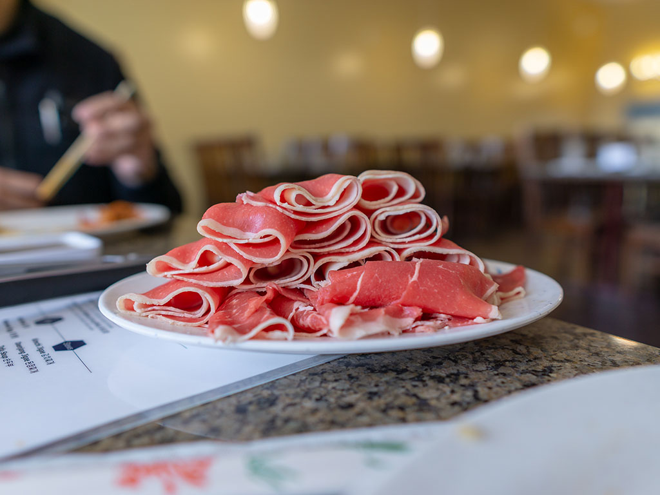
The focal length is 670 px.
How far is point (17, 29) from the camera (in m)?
1.022
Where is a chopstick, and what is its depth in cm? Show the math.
Position in the image: (73, 156)
Edge pixels: (40, 199), (130, 83)
Span in the image = √((130 − 40)² + (199 − 83)²) = 147 px
True span ≈ 15.9 cm
Depth = focal length × true span ÷ span in the image = 670 × 15.9 ÷ 147 = 72.5 cm
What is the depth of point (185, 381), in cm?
38.7
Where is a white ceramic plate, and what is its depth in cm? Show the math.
Position in the image: (197, 336)
Edge pixels: (115, 323), (560, 300)
Span in the image = √((560 − 115)² + (323 − 300)²) = 446 px
True span ≈ 25.7 cm
Depth = focal length × true span ÷ span in the image = 670 × 25.7 ÷ 446 = 38.6 cm
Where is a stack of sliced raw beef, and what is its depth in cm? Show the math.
Position in the image: (325, 266)
Edge pixels: (116, 302), (523, 269)
Span in the image = √((523 − 116)² + (302 − 269)²) = 408 px
True span ≈ 25.0 cm
Depth = focal length × true span ÷ span in the image = 670 × 25.0 ÷ 408 = 41.1 cm
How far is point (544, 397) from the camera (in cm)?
33.9
